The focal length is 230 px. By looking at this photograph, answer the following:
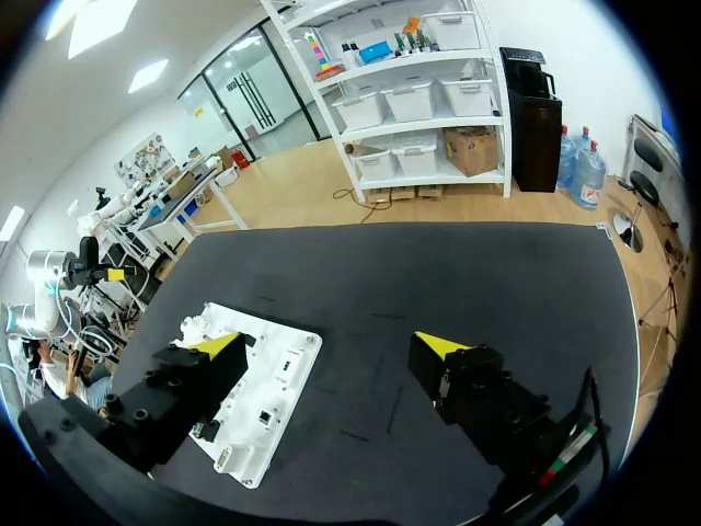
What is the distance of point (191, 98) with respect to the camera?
8.668 feet

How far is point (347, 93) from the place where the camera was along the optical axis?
1351 mm

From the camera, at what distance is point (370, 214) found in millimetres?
1593

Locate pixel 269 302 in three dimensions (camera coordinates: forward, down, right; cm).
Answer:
(39.0, 8.1, -12.0)

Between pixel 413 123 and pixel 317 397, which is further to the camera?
pixel 413 123

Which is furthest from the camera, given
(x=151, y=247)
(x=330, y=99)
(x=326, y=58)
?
(x=151, y=247)

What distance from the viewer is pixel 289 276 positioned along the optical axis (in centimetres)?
41.5

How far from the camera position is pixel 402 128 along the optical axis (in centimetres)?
117.5

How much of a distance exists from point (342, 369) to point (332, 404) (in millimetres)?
47

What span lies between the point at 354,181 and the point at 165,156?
3451 millimetres

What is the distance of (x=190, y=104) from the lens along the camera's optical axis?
273.7 centimetres

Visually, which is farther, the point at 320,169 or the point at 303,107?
the point at 303,107

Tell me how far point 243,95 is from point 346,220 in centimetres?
279.9

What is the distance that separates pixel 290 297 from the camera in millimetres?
379

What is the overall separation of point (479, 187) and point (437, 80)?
0.77 meters

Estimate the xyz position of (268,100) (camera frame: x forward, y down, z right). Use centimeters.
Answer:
(267.7, -225.9, -100.0)

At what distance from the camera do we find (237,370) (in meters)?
0.09
